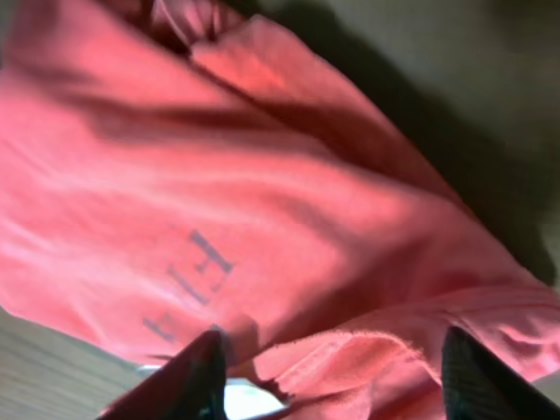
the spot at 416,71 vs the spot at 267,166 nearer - The spot at 267,166.
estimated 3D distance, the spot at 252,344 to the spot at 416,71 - 130 mm.
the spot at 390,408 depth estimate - 175 mm.
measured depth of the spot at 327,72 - 161 mm.
